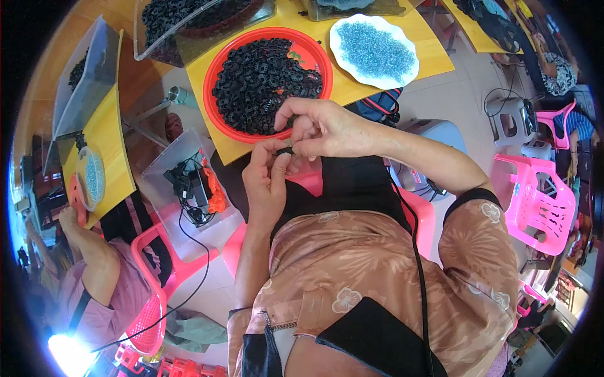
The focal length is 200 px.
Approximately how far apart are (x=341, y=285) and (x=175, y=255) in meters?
0.727

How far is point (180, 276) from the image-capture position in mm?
660

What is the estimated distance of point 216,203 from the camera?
1.947 ft

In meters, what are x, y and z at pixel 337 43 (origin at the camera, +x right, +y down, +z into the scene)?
(0.058, -0.284, 0.291)

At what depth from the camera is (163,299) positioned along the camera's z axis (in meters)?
0.430

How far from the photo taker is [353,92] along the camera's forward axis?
0.333 m

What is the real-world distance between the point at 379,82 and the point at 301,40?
17.2 centimetres

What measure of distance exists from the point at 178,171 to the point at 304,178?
0.476 m

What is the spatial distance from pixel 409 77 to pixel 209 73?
0.394 m

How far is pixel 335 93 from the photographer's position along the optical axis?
342 mm

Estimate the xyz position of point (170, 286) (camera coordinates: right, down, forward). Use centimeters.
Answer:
(-58.2, 40.1, 60.3)

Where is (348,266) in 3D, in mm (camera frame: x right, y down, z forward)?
(53, 98, 237)

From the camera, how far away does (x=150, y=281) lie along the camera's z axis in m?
0.434

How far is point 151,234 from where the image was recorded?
19.88 inches

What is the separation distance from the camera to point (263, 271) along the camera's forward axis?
1.008 feet

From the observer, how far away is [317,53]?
0.297 meters
